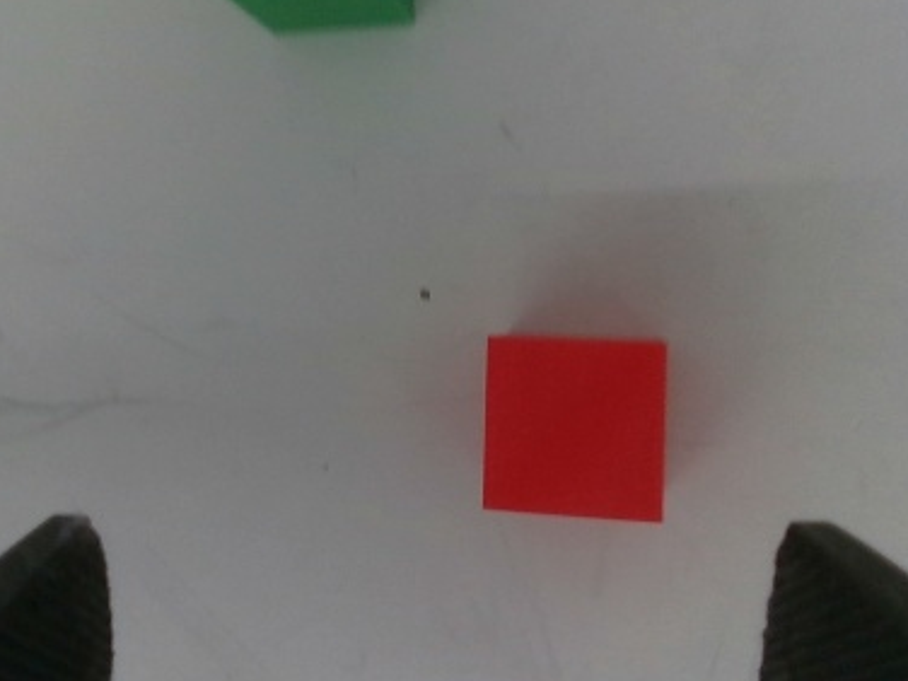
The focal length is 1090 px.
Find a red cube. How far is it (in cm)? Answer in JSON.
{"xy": [578, 426], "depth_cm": 30.0}
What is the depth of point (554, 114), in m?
0.352
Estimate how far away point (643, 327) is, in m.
0.345
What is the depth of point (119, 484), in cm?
38.6
